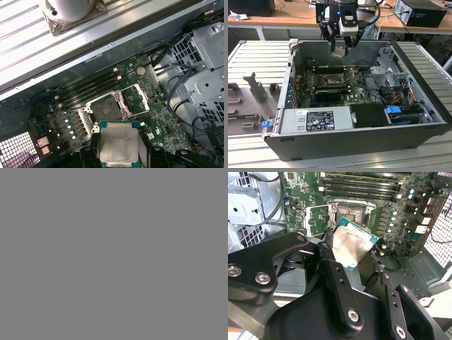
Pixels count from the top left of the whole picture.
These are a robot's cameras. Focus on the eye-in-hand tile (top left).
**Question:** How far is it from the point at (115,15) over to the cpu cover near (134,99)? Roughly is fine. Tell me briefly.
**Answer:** They're about 0.22 metres apart.

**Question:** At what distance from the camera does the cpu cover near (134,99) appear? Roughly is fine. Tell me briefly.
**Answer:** The cpu cover near (134,99) sits about 0.33 metres away.

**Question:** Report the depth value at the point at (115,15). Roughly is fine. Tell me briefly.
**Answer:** 0.36 metres.

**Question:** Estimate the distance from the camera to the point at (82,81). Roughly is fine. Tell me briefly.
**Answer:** Somewhere near 0.33 metres.

